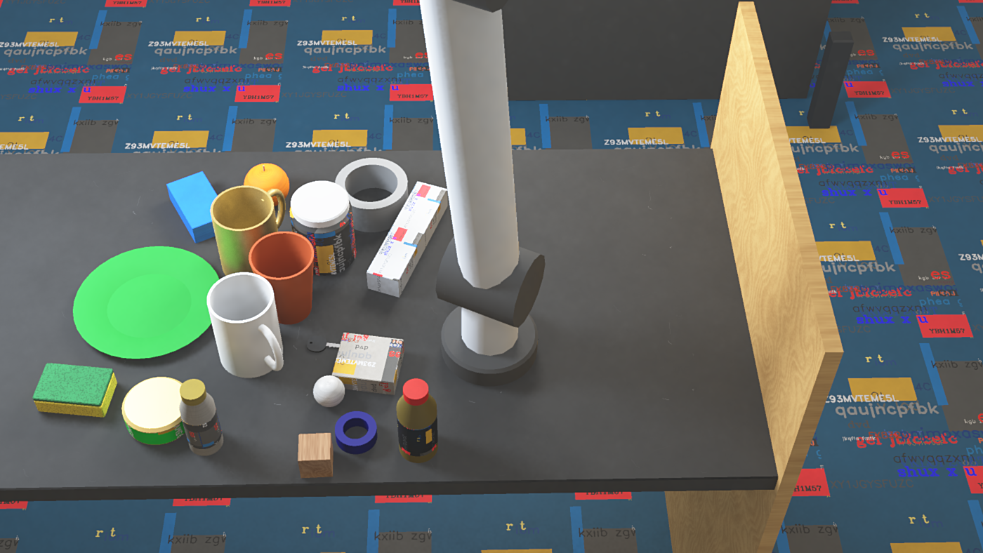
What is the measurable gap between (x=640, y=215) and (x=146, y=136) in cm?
161.8

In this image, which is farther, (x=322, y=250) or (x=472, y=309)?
(x=322, y=250)

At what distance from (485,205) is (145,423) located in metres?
0.522

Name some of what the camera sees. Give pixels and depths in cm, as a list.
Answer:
- box [407,239]: 180.5 cm
- mug [250,337]: 162.8 cm

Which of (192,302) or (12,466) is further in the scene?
(192,302)

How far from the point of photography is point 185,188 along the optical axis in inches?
73.57

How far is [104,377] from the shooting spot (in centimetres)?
164.9

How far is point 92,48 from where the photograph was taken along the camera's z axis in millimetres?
3317

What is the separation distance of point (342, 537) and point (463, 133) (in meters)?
1.282

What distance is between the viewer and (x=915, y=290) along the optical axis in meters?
2.821

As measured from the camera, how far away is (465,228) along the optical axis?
146.7 cm

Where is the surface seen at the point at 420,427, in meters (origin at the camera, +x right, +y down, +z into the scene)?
(-0.084, 0.180, 1.549)

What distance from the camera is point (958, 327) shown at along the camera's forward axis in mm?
2756

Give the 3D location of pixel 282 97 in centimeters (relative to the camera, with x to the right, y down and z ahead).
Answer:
(-51.5, -44.2, 320.4)

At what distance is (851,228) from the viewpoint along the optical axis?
294.0 centimetres

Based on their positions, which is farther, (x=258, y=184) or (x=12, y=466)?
(x=258, y=184)

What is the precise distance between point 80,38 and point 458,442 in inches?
84.71

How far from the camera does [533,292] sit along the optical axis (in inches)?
63.82
